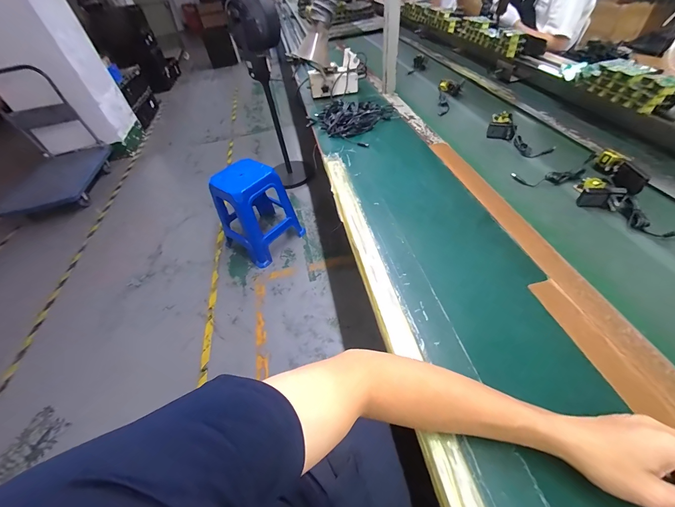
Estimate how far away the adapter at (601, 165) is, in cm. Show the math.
Edges: (512, 172), (646, 183)
Physical size ~ 30.4 cm
Size in pixels = sqrt((646 - 512)**2 + (183 - 172)**2) = 134 px
Focal length ~ 290 px
Depth = focal length * physical size / size in pixels = 290 * 30.4 / 134 = 65.8 cm
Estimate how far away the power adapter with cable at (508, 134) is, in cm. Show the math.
Edges: (491, 116), (555, 150)
Physical size ~ 19.0 cm
Size in pixels = sqrt((555 - 491)**2 + (150 - 116)**2) = 72 px
Depth = focal length * physical size / size in pixels = 290 * 19.0 / 72 = 76.5 cm
